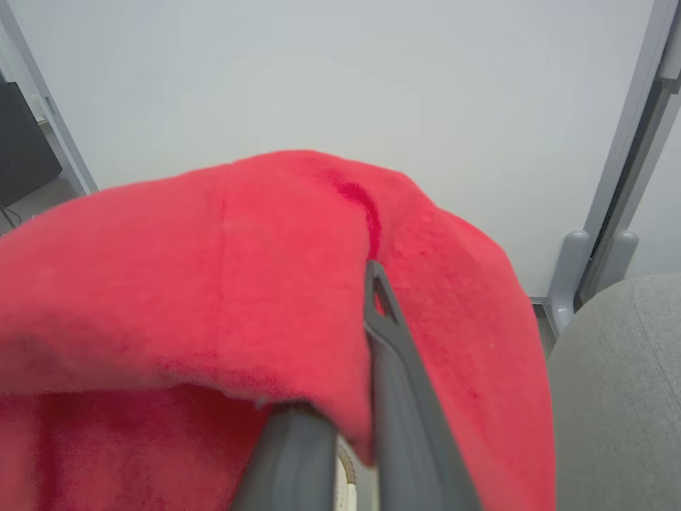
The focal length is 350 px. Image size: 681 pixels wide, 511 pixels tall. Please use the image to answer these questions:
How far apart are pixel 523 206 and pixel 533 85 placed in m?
0.190

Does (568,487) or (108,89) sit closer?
(568,487)

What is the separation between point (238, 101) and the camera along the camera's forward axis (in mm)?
564

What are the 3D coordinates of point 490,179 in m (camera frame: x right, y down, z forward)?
(0.243, -0.124, 0.548)

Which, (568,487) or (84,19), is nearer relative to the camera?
(568,487)

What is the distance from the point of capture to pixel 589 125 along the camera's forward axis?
0.468 m

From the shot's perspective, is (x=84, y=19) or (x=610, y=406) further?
(x=84, y=19)

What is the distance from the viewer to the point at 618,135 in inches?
18.36

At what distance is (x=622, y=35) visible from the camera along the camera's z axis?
1.307 ft

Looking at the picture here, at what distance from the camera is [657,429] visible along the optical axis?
0.772ft

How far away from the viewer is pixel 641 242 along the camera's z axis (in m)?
0.555

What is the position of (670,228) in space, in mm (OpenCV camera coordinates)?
(547, -45, 528)

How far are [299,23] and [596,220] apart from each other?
1.838 ft

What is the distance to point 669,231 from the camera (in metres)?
0.531

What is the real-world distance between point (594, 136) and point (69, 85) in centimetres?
86.7

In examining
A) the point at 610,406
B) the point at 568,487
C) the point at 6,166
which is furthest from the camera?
the point at 6,166

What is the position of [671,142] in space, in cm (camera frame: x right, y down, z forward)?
(47.7, -16.4, 45.4)

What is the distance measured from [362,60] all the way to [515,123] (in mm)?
241

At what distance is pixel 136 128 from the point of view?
63.4 cm

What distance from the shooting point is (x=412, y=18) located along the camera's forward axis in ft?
1.457

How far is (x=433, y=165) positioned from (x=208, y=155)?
398mm

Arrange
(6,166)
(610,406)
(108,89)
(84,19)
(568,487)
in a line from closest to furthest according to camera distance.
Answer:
(610,406) → (568,487) → (84,19) → (108,89) → (6,166)

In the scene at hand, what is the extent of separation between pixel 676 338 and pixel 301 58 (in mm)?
549
